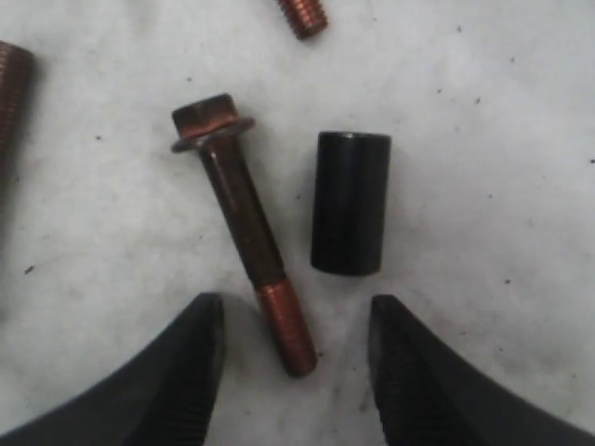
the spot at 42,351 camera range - 0.12 m.
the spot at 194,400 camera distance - 0.09 m.
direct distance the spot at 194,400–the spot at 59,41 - 0.09 m.
